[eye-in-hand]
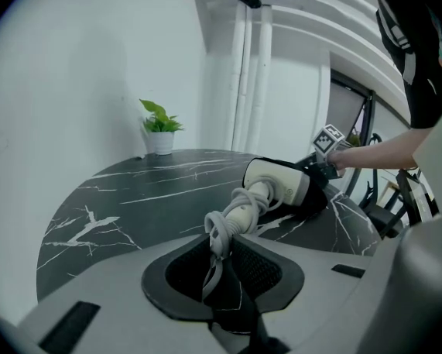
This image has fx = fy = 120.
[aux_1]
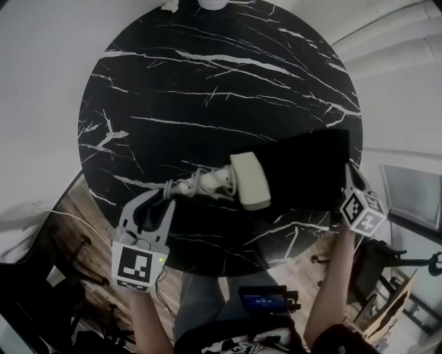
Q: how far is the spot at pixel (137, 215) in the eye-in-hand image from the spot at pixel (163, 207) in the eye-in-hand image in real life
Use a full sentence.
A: As the crow flies, the spot at pixel (163, 207) in the eye-in-hand image to the spot at pixel (137, 215) in the eye-in-hand image is 44mm.
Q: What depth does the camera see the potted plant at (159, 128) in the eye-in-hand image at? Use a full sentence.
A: In camera coordinates, the potted plant at (159, 128) in the eye-in-hand image has a depth of 415mm.
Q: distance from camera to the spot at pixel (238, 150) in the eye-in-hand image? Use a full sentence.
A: The spot at pixel (238, 150) in the eye-in-hand image is at a depth of 866mm.
